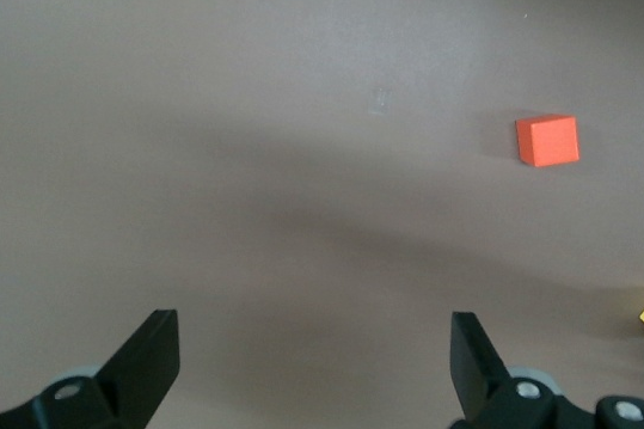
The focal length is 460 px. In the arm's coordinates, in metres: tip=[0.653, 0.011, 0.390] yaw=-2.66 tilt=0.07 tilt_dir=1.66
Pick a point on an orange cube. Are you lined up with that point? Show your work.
Orange cube: pixel (547, 139)
Spot straight below the gripper: (346, 147)
Offset right in the picture ≈ 0.222 m
Offset up in the picture ≈ 0.015 m
Picture right, in the arm's axes = (cos(yaw), sin(yaw)) = (cos(-2.66), sin(-2.66)) = (-0.886, -0.463)
Picture up, in the arm's axes = (-sin(yaw), cos(yaw)) = (0.463, -0.886)
Move = offset right × picture right + offset up × picture up = 0.222 × (-0.886, -0.463) + 0.015 × (0.463, -0.886) = (-0.190, -0.116) m
Goal = tip + move = (0.653, 0.011) + (-0.190, -0.116) = (0.463, -0.105) m
Length of the move = √((-0.190)² + (-0.116)²) = 0.223 m
Lined up (within 0.02 m)? 0.223 ≥ 0.02, so no
